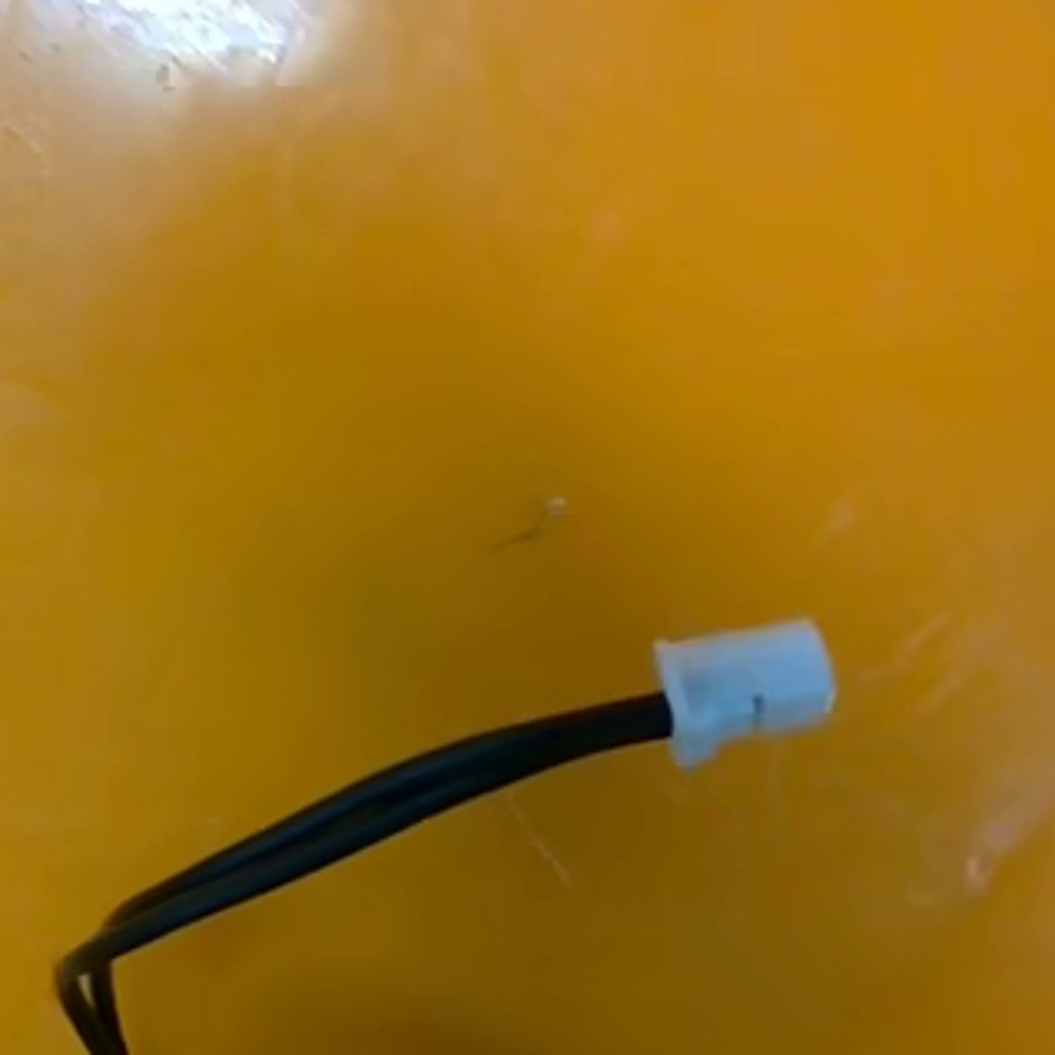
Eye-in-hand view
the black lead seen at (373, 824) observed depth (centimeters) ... 10.2
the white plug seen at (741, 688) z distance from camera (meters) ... 0.102
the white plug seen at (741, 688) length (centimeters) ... 1.3
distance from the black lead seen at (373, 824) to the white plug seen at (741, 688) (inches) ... 1.2
